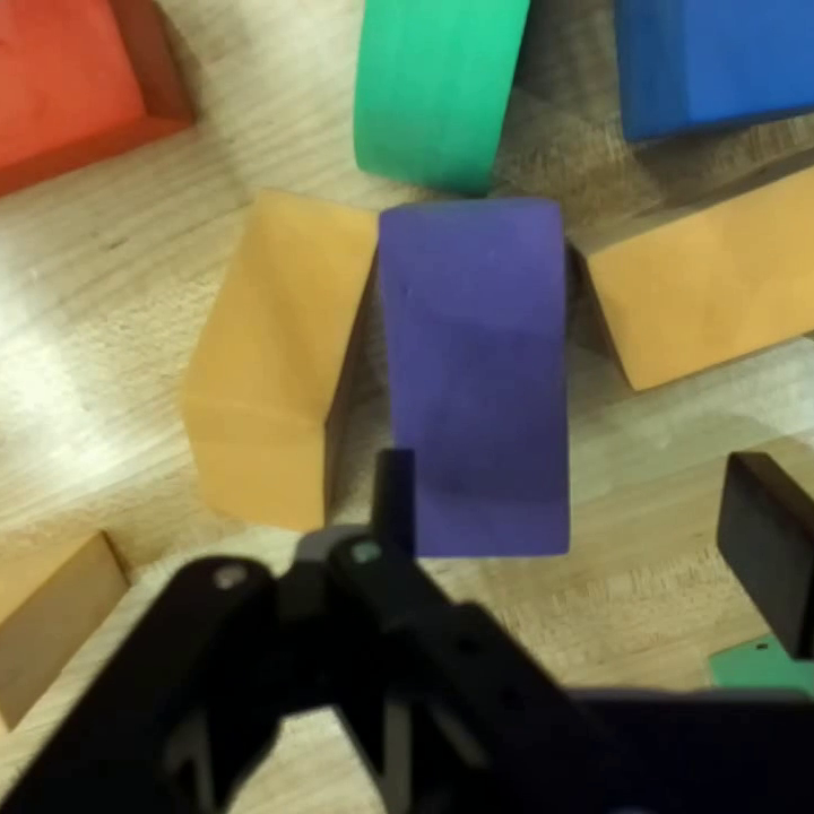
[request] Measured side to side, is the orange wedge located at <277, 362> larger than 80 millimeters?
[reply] nope
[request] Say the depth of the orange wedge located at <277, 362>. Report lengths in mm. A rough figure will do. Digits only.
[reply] 216
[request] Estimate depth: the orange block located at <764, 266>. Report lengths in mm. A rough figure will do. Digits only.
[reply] 201
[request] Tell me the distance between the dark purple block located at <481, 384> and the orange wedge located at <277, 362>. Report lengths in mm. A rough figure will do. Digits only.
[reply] 61
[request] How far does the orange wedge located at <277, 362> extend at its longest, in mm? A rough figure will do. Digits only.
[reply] 99
